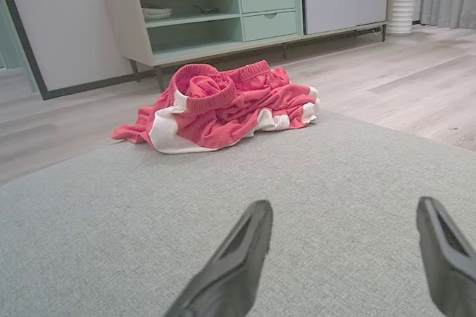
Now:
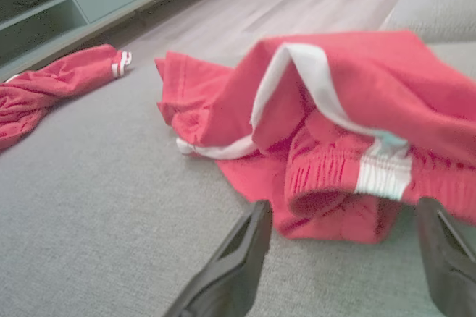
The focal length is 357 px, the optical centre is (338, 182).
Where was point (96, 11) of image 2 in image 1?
[254, 33]
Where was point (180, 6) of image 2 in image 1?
[319, 50]
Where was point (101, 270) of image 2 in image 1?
[287, 315]
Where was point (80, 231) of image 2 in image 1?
[265, 263]
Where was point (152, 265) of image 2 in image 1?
out of view
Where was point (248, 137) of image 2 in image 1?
hidden
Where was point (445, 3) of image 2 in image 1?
out of view
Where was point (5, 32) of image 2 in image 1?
[178, 26]
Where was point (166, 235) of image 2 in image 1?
[354, 307]
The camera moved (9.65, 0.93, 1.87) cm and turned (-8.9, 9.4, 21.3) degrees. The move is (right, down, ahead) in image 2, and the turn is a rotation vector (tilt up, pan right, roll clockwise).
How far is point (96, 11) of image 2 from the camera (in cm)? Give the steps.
Same point in image 1: (254, 33)
Lens distortion: too large to triangulate
Estimated depth ≈ 180.8 cm
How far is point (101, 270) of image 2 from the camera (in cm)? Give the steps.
Same point in image 1: (287, 315)
Lens distortion: small
Corrected for the turn = (287, 315) rotated by (8.9, -9.4, -21.3) degrees = (272, 278)
Shift in x = 272 - 101 = 171 px
Pixels from centre = 272 - 338 = -66 px
Depth = (focal length · move right - pixels from centre · move ahead) / shift = (357 · 9.65 - (-66) · 1.87) / 171 = (3445.05 - (-123.42)) / 171 = 3568.47 / 171 = 20.9 cm
